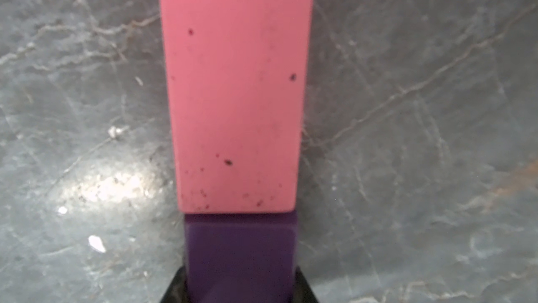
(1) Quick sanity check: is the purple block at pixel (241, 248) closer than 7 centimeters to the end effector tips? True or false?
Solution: true
